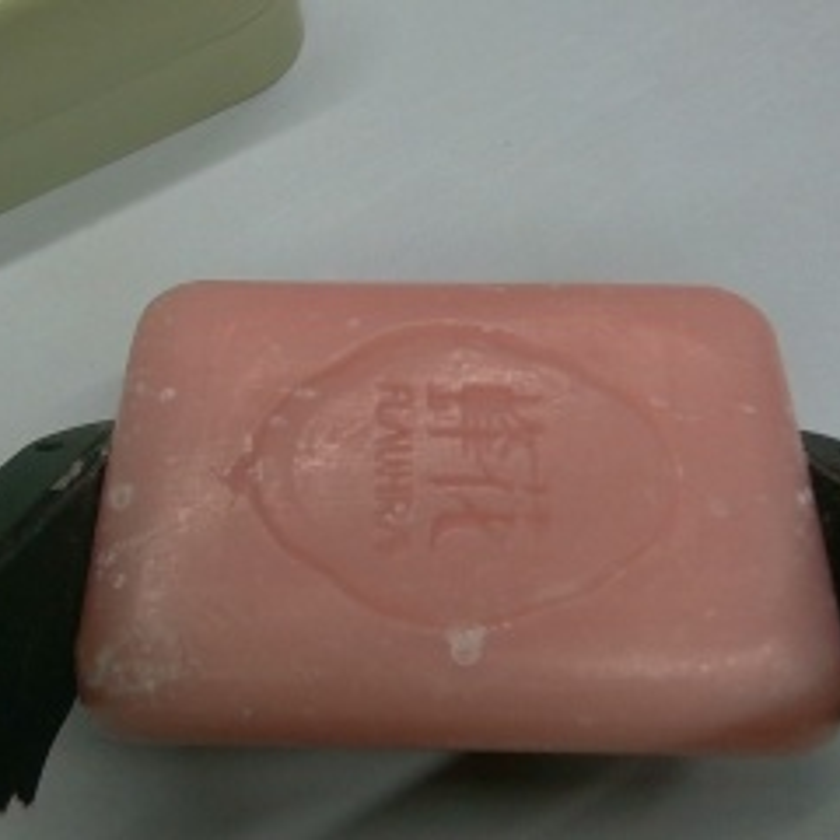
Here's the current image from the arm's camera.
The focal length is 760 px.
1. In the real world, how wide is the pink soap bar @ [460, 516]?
approx. 47 millimetres
